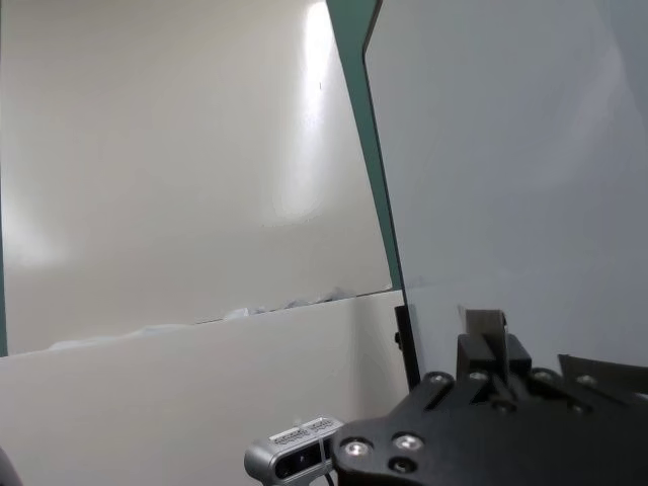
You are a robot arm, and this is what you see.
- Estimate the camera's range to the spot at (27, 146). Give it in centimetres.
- 145.0 centimetres
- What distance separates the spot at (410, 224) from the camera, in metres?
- 0.834 metres
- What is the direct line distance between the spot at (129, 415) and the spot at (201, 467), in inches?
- 6.6 inches
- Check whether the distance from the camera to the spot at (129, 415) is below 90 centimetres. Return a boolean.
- false
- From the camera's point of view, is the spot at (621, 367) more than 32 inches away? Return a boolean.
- false
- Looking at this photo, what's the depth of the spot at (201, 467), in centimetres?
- 109.4 centimetres
